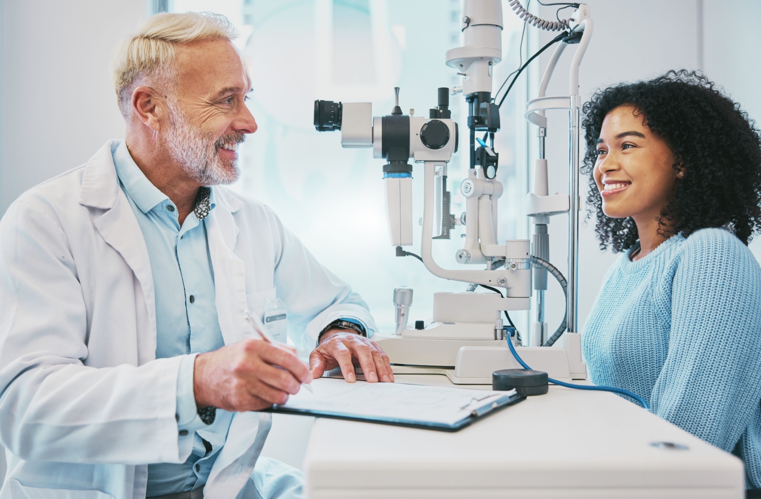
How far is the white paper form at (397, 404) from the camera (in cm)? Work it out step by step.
Edges: (273, 411), (521, 395)
Actual span ≈ 34.8 cm
Apparent span = √((521 − 273)² + (411 − 395)²) = 249 px
Focal length ≈ 550 px
Depth = focal length × actual span ÷ apparent span = 550 × 34.8 ÷ 249 = 76.9 cm
